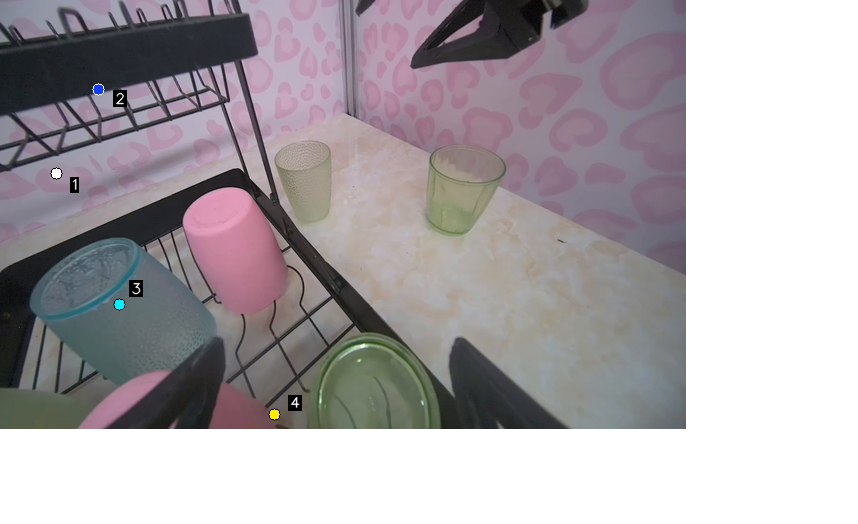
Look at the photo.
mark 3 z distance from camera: 15.1 centimetres
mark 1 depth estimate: 44.2 centimetres
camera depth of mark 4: 19.6 centimetres
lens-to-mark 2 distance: 10.1 centimetres
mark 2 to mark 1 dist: 53.7 centimetres
